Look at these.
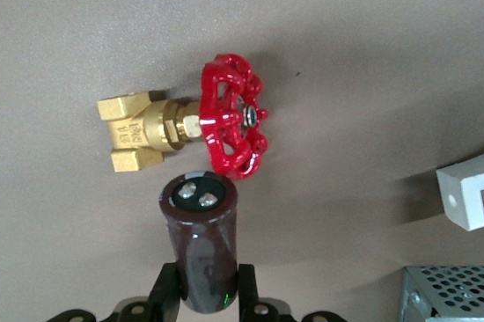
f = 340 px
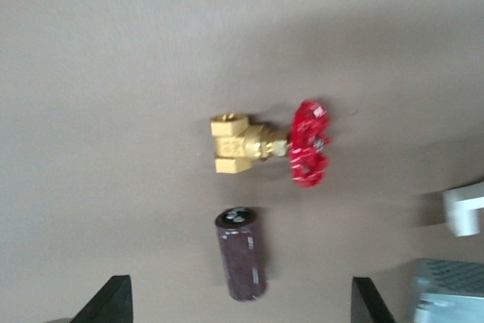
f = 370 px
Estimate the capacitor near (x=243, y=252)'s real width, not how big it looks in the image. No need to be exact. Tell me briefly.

Close to 3 centimetres.

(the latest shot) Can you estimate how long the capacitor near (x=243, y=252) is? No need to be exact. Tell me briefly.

My estimate is 7 centimetres.

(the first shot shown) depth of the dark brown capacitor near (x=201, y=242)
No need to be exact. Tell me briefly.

It's about 13 centimetres away.

